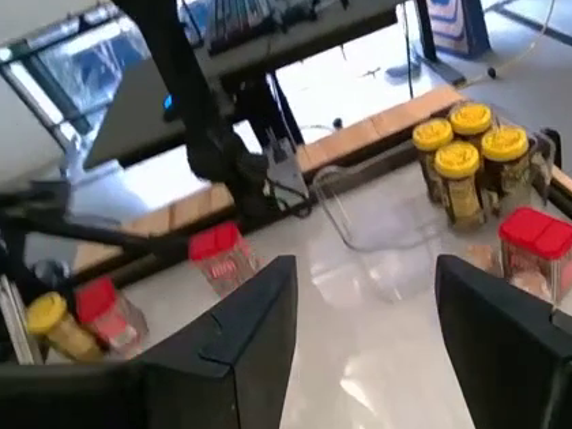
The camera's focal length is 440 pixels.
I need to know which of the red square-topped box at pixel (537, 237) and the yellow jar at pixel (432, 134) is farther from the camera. Probably the yellow jar.
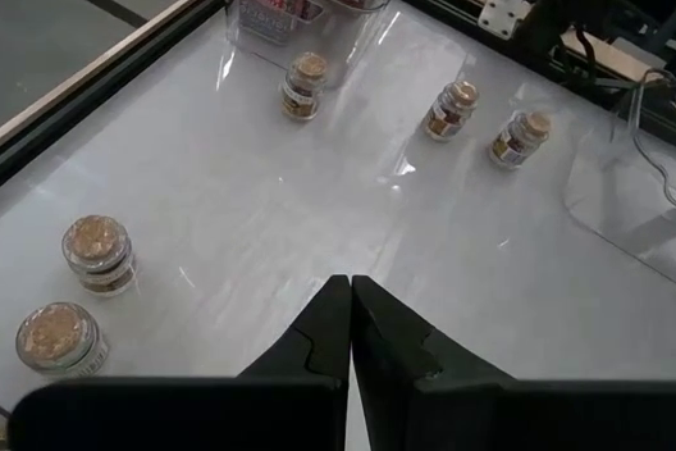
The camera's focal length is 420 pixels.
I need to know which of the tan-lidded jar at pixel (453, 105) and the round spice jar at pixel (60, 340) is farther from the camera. Probably the tan-lidded jar.
